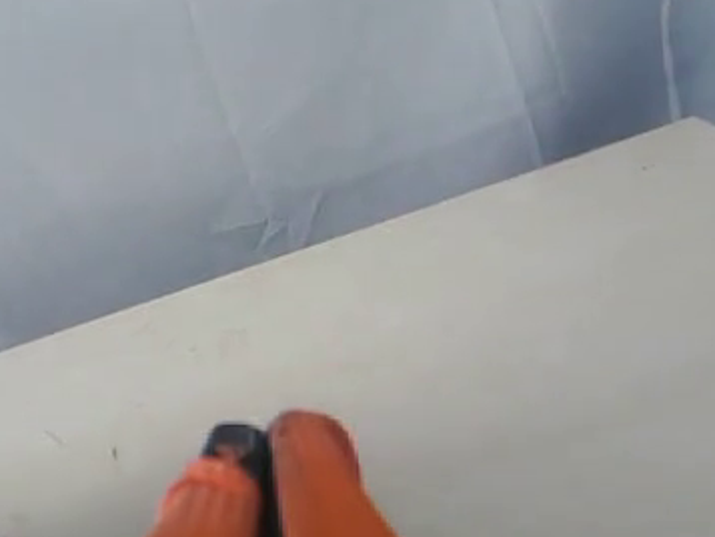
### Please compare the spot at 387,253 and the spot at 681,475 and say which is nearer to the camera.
The spot at 681,475

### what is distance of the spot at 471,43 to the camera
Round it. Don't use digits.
Seventy-eight centimetres

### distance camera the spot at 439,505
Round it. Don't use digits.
Forty-five centimetres

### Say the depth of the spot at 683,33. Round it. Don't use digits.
Eighty-two centimetres

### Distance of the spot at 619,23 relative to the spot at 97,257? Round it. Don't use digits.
Forty-six centimetres

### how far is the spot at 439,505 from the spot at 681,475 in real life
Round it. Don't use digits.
Ten centimetres

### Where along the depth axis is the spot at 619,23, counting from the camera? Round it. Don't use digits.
Eighty-one centimetres

